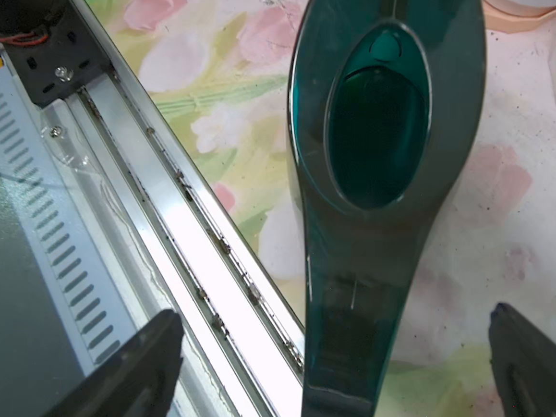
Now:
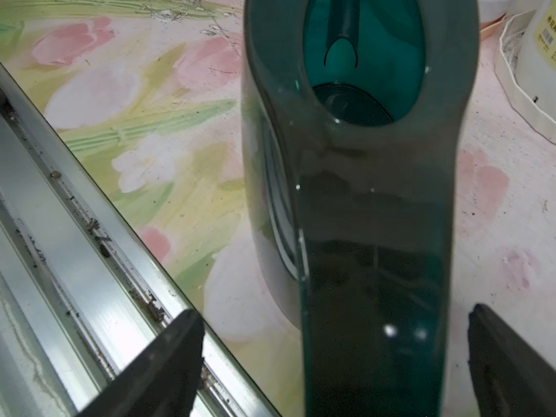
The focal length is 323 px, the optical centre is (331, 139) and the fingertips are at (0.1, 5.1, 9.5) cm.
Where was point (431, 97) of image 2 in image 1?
[417, 191]
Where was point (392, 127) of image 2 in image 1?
[382, 214]
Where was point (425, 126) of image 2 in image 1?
[407, 215]
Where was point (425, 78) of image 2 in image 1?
[418, 166]
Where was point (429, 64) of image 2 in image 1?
[424, 154]
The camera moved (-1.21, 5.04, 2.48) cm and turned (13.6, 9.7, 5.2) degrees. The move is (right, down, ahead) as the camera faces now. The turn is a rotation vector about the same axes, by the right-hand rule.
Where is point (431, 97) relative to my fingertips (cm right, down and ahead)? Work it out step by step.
Same point in image 1: (417, 191)
Lens distortion: small
With the camera's turn undone = (417, 191) rotated by (-13.6, -9.7, -5.2) degrees = (372, 265)
Disparity in y = 265 - 97 = 168 px
Pixels from centre = 265 - 139 = 126 px
Depth = (focal length · move down - pixels from centre · move ahead) / disparity = (323 · 5.04 - 126 · 2.48) / 168 = (1627.92 - 312.48) / 168 = 1315.44 / 168 = 7.8 cm
Right of the camera = (x - centre x) · depth / focal length = (431 - 331) · 7.8 / 323 = 2.4 cm
Down from the camera = (y - centre y) · depth / focal length = (97 - 139) · 7.8 / 323 = -1.0 cm
Offset = (right, down, depth) - fingertips = (2.4, -1.0, 7.8) - (0.1, 5.1, 9.5) = (2.3, -6.1, -1.7) cm
If I closed now, would that point be between the fingertips? no
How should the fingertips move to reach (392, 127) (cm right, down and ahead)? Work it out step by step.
Same point in image 1: (382, 214)
Lens distortion: small
With the camera's turn undone = (382, 214) rotated by (-13.6, -9.7, -5.2) degrees = (339, 297)
Disparity in y = 297 - 127 = 170 px
Pixels from centre = 297 - 139 = 158 px
Depth = (focal length · move down - pixels from centre · move ahead) / disparity = (323 · 5.04 - 158 · 2.48) / 170 = (1627.92 - 391.84) / 170 = 1236.08 / 170 = 7.3 cm
Right of the camera = (x - centre x) · depth / focal length = (392 - 331) · 7.3 / 323 = 1.4 cm
Down from the camera = (y - centre y) · depth / focal length = (127 - 139) · 7.3 / 323 = -0.3 cm
Offset = (right, down, depth) - fingertips = (1.4, -0.3, 7.3) - (0.1, 5.1, 9.5) = (1.3, -5.4, -2.2) cm
If I closed now, would that point be between the fingertips? no
